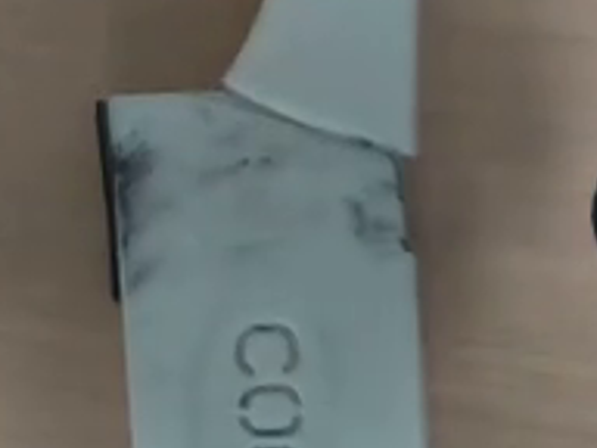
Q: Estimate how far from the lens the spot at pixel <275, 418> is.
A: 162 mm
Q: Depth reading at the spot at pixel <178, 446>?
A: 160 mm
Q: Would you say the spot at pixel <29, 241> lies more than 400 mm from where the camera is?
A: No
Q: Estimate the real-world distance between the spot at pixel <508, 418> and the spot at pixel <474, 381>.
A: 9 mm
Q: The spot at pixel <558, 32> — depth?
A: 182 mm
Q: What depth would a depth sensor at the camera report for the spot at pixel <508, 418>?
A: 181 mm
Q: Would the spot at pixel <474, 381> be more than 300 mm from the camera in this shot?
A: No
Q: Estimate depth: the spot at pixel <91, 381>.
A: 170 mm
